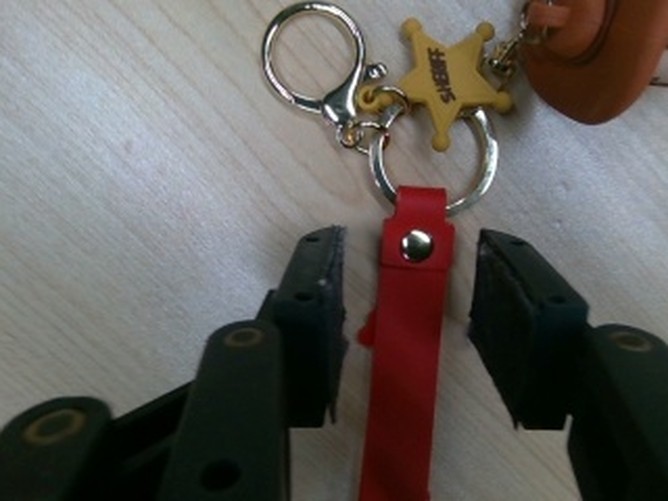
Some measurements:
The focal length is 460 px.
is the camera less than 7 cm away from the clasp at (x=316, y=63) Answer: no
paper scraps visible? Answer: no
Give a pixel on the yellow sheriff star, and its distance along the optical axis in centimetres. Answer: (x=447, y=86), 9.9 cm
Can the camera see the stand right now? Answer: no
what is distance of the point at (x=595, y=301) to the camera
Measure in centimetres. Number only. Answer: 11.3
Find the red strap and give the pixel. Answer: (x=406, y=355)
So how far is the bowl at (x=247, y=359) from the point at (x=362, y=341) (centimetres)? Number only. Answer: not in view
